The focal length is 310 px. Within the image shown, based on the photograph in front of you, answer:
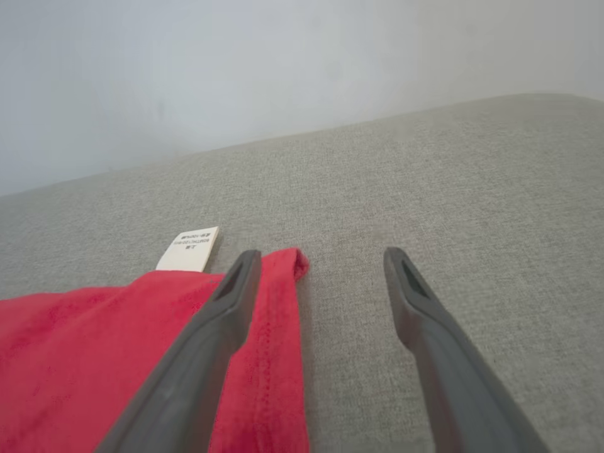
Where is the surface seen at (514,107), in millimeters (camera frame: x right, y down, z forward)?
(193, -109, 269)

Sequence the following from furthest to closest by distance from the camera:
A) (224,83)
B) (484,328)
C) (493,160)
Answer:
(224,83), (493,160), (484,328)

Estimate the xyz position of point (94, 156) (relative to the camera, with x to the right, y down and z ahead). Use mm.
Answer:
(-295, -98, 472)

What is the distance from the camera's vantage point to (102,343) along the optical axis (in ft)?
0.494

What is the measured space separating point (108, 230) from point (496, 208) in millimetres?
252

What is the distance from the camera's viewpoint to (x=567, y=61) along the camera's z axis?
1.230 ft

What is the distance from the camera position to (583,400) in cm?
9.3

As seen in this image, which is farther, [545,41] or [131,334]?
[545,41]

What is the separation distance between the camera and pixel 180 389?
0.063 meters

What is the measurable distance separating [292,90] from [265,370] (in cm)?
37.1

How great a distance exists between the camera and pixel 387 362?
0.117 m

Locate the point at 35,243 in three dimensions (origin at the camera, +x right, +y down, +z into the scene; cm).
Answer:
(-19.2, 1.3, 23.6)

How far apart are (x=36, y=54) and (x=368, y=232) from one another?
0.454m

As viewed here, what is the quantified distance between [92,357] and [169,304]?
0.040 meters

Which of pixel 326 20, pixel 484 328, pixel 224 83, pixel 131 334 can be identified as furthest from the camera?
pixel 224 83

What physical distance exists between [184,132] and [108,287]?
0.319m

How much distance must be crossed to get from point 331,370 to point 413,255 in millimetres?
71

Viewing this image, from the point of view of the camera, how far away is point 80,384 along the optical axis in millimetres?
139

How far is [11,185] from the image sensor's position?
0.499 m

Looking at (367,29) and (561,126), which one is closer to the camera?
(561,126)

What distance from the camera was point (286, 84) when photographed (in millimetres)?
406

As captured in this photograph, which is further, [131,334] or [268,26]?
[268,26]

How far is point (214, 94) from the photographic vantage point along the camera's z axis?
1.366ft
